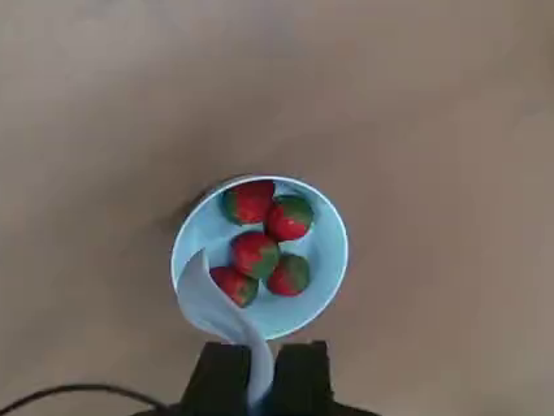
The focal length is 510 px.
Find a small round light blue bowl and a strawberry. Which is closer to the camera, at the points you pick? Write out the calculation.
Small round light blue bowl: at (275, 315), depth ≈ 36.5 cm
Strawberry: at (246, 203), depth ≈ 33.1 cm
Compare the depths: 33.1 < 36.5
Answer: strawberry
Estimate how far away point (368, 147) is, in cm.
38.2
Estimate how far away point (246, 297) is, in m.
0.35
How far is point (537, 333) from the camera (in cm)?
49.3
